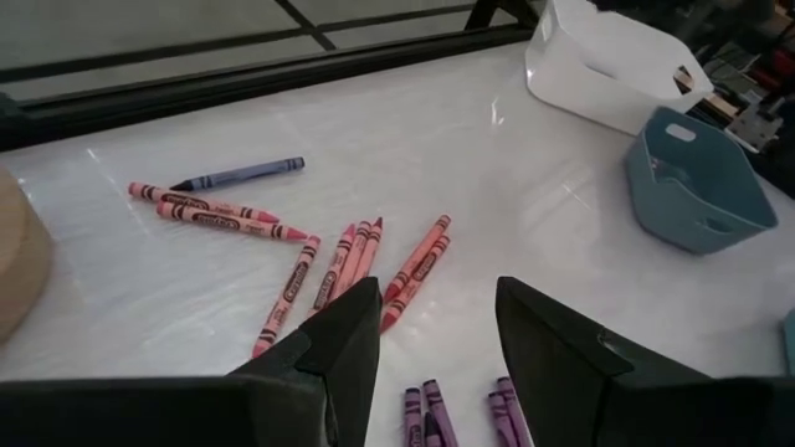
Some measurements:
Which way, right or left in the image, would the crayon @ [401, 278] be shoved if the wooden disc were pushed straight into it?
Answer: right
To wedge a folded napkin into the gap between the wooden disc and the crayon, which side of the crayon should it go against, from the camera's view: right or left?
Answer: left
